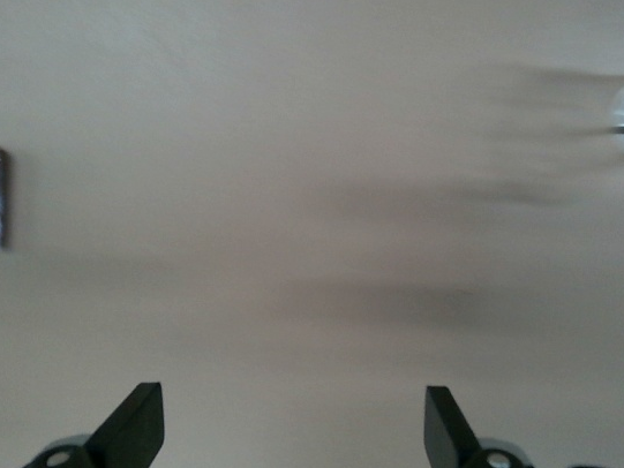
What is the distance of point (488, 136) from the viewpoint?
0.341 meters

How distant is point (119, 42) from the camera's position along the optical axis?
33.7 centimetres

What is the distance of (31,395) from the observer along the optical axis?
421mm

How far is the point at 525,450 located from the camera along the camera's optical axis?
413mm

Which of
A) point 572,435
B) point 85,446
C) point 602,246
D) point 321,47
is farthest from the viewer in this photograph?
point 572,435

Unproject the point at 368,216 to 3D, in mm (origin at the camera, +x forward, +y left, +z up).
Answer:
(362, -46, 14)

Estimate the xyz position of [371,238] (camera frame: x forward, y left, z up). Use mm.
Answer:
(366, -50, -3)

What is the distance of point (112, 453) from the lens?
0.117 metres

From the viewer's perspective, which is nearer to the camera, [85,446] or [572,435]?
[85,446]

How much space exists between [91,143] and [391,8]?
0.828 ft

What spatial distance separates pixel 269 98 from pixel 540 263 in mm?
259

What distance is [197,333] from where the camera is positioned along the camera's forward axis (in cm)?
39.7

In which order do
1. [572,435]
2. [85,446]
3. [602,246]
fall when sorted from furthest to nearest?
[572,435]
[602,246]
[85,446]

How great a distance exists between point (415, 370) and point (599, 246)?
187 millimetres

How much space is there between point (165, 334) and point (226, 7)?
0.896 feet

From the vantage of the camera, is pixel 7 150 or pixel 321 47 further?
pixel 7 150

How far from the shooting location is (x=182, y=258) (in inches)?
14.93

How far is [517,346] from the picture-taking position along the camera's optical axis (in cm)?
38.5

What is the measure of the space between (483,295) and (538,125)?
0.145 m

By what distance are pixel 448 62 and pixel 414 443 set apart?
337 millimetres

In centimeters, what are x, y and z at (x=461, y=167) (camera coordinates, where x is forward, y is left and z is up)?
(34.8, -11.8, 5.2)

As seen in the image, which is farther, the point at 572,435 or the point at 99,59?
the point at 572,435

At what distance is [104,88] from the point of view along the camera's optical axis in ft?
1.136
